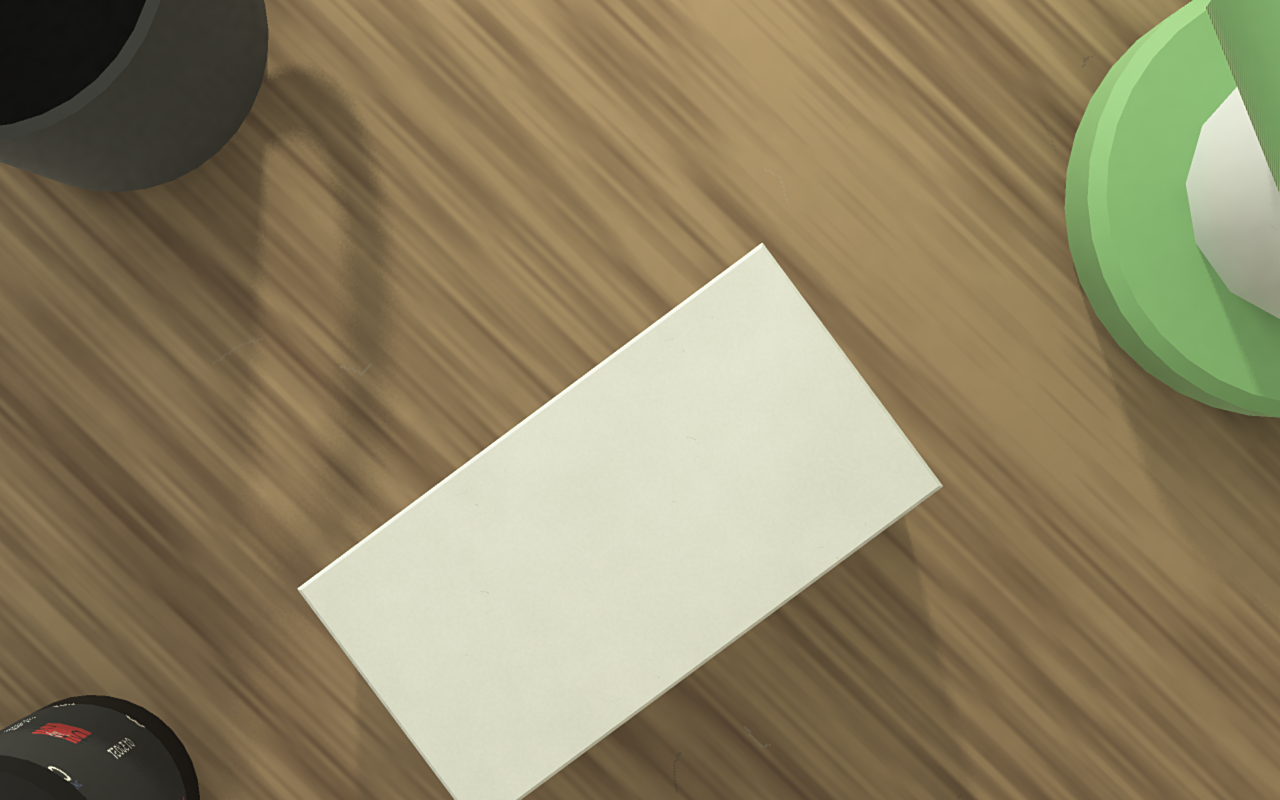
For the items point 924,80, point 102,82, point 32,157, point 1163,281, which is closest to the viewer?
point 102,82

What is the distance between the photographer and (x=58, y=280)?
533 mm

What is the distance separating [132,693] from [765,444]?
8.17 inches

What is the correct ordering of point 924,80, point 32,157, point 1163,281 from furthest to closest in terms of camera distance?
point 924,80
point 1163,281
point 32,157

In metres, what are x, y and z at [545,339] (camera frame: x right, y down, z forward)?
(-0.026, -0.017, 0.533)

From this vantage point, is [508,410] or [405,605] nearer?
[405,605]

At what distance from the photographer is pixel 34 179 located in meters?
0.532

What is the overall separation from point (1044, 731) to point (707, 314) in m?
0.176

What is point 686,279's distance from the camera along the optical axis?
1.748ft

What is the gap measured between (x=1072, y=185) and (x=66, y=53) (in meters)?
0.280

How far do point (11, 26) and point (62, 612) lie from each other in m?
0.164

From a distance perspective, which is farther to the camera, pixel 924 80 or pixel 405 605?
pixel 924 80

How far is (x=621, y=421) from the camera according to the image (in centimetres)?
44.2

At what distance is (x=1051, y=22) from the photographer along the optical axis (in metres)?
0.532

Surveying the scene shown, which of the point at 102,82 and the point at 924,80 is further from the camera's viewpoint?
the point at 924,80

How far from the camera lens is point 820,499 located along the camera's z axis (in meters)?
0.442

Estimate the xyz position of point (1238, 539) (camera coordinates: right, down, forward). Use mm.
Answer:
(168, 39, 534)

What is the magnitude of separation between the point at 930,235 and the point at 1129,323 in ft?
0.205

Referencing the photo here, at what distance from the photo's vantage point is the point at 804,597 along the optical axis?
534mm

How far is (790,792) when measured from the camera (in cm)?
53.4

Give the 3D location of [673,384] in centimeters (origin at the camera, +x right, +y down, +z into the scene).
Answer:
(0.8, -0.4, 44.2)

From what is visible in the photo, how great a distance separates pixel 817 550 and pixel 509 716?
0.267 feet

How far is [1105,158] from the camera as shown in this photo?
0.498 metres
